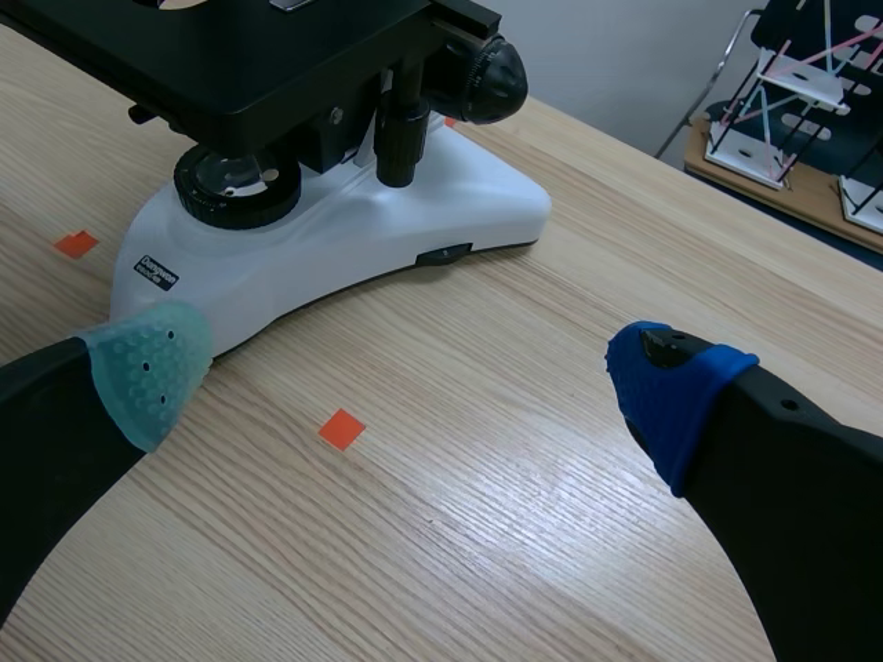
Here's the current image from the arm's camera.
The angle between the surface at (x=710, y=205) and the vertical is 90°.
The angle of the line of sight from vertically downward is 35°.
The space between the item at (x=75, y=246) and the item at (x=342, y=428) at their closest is 197 mm.
